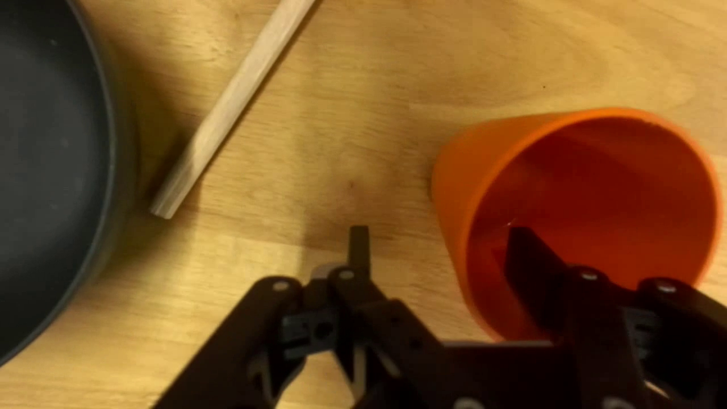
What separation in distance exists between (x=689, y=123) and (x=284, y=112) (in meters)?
0.205

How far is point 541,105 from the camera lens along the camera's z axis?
0.208 meters

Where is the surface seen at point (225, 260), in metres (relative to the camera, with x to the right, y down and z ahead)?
(-0.068, 0.026, 0.203)

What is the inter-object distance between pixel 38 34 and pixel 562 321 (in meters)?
0.223

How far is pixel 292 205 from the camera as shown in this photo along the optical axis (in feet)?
0.666

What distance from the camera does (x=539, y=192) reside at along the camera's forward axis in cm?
20.2

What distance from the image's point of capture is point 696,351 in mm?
102

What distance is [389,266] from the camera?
0.686 feet

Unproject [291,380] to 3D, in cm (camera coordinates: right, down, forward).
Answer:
(-2.1, 4.8, 11.6)

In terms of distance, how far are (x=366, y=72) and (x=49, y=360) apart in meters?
0.205

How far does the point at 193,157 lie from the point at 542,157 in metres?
0.160

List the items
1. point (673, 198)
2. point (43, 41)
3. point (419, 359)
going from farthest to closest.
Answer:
point (43, 41)
point (673, 198)
point (419, 359)

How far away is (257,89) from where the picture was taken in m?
0.197

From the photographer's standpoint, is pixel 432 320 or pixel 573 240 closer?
pixel 573 240

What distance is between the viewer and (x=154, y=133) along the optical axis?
7.69 inches

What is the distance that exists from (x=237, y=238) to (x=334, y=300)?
0.333ft

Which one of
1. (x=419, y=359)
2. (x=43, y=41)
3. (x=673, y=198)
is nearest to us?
(x=419, y=359)

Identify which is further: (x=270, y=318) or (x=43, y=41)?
(x=43, y=41)

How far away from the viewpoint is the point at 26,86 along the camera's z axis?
0.181 metres

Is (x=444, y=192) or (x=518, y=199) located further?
(x=518, y=199)

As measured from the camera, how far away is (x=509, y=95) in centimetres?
20.6

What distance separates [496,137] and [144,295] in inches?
6.91

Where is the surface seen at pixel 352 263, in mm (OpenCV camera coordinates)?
(-4, 18, 130)
